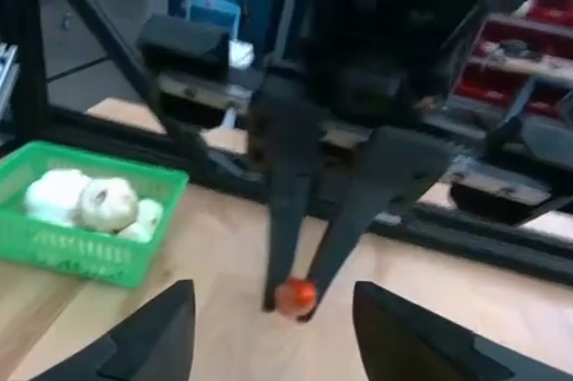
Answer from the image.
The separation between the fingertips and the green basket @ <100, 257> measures 22.7cm.
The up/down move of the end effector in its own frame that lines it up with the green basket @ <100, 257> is 7.2cm down.
